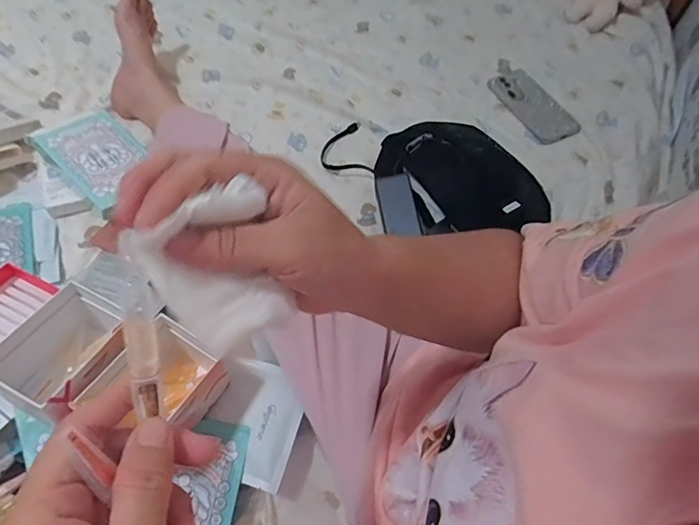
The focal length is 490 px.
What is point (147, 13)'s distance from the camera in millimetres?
825

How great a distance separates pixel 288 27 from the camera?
95.5cm

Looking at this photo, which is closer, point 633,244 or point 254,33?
point 633,244

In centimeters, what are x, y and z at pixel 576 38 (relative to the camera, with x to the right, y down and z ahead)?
(45.2, -44.5, 96.5)

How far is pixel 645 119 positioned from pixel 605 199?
0.233 metres

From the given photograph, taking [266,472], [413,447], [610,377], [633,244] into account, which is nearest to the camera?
[610,377]

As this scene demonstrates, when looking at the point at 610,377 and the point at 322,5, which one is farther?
the point at 322,5

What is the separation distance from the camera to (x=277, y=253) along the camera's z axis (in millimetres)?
214

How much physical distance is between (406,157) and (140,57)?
0.461 m

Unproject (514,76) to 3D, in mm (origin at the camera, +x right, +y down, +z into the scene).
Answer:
(304, -344, 895)

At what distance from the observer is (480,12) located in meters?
0.998

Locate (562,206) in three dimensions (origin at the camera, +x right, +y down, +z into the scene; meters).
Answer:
(0.326, -0.086, 0.742)

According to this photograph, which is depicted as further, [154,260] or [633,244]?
[633,244]

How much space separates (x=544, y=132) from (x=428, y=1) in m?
0.407

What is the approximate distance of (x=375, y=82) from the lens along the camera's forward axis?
0.858 metres

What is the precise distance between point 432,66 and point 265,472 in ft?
2.430

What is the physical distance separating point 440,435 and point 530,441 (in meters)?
0.117

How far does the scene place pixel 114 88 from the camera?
2.583 feet

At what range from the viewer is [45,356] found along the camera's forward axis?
20.31 inches

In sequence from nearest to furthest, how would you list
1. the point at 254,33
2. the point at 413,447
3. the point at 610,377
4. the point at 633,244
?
the point at 610,377, the point at 633,244, the point at 413,447, the point at 254,33

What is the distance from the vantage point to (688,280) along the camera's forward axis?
21.5 cm

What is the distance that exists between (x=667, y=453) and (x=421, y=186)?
56.1cm

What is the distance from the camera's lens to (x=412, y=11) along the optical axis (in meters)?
0.980
